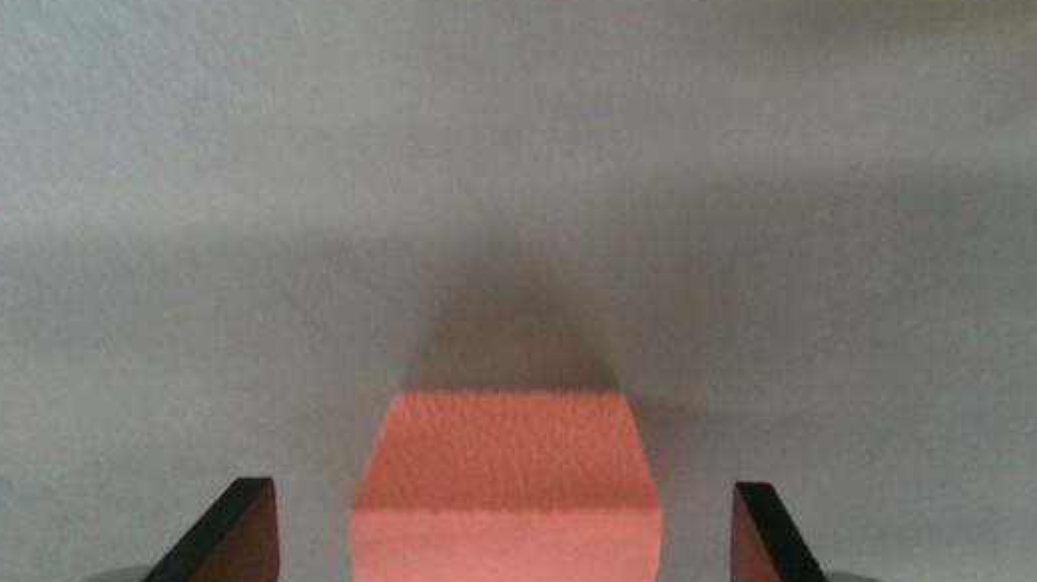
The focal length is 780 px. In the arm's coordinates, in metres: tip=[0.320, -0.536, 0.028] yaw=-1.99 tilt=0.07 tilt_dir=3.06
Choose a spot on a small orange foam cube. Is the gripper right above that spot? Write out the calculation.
Small orange foam cube: pixel (501, 545)
Spot straight below the gripper: (503, 525)
Gap right in the image ≈ 0.001 m
Gap up in the image ≈ 0.010 m, ignoring height (the point only appears below the landing spot because of the viewpoint)
Image right, in the arm's axes = (cos(yaw), sin(yaw)) = (cos(-1.99), sin(-1.99)) = (-0.407, -0.913)
Image up, in the arm's axes = (-sin(yaw), cos(yaw)) = (0.913, -0.407)
Move = gap right · image right + gap up · image up = 0.001 · (-0.407, -0.913) + 0.010 · (0.913, -0.407) = (0.009, -0.005) m
Target = tip + move = (0.320, -0.536) + (0.009, -0.005) = (0.329, -0.541) m
Distance to move = √(0.009² + (-0.005)²) = 0.010 m
Lined up (within 0.02 m)? 0.010 < 0.02, so yes
